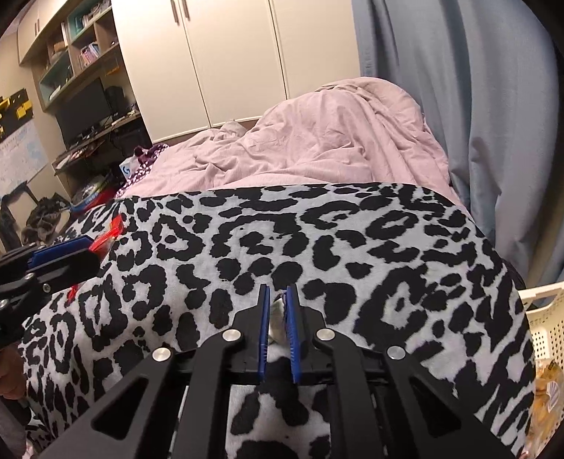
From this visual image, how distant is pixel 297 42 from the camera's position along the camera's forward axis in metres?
0.810

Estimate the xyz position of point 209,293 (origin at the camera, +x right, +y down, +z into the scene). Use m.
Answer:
(-0.060, 0.052, 0.175)

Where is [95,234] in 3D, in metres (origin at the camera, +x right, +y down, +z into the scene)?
(-0.289, 0.006, 0.264)

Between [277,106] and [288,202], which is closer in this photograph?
[288,202]

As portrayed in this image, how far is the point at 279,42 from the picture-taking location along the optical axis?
2.678 feet

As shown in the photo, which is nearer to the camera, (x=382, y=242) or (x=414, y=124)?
(x=382, y=242)

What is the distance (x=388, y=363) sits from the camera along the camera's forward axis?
60 mm

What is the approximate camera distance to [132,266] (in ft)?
0.679

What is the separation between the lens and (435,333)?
0.394 feet

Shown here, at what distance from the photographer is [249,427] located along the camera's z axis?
98mm

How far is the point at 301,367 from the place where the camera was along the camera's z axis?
0.066 meters

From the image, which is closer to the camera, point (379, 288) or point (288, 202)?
point (379, 288)

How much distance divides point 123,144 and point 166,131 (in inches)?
18.35

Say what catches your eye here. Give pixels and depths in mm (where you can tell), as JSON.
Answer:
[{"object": "small white candy wrapper", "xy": [276, 319], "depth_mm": 139}, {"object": "cream perforated basket", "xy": [551, 325]}]

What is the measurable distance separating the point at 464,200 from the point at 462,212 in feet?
1.261

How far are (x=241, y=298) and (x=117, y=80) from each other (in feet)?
6.947

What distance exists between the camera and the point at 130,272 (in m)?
0.201

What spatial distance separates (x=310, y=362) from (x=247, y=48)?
4.023 ft
